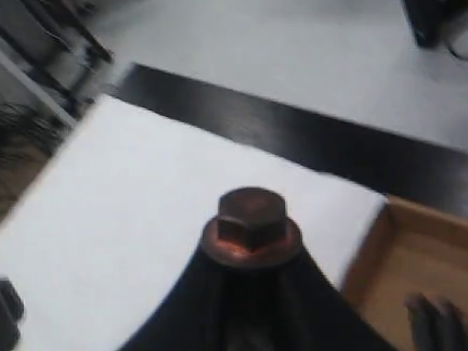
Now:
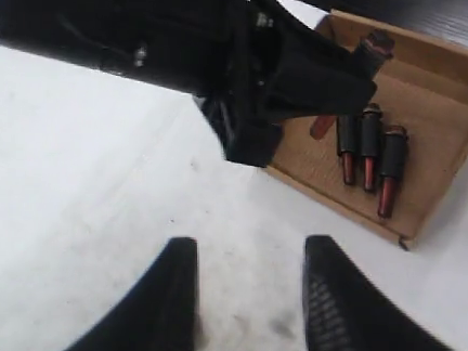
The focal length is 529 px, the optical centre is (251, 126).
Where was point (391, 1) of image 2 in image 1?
[444, 182]
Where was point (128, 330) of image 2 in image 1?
on the gripper
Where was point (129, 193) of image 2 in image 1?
out of view
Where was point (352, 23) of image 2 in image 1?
[409, 207]
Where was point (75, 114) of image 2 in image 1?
[132, 293]
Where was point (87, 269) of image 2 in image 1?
out of view
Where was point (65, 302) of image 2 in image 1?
out of view
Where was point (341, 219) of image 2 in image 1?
out of view
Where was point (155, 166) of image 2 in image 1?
out of view
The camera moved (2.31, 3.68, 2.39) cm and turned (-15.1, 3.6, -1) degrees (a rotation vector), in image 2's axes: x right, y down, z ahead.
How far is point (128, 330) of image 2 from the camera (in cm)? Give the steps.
Same point in image 1: it moves with the camera, so can't triangulate
Depth by eye ≈ 7.8 cm
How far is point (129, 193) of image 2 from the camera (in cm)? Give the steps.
Same point in image 1: out of view, so can't triangulate
Depth by eye ≈ 51.7 cm
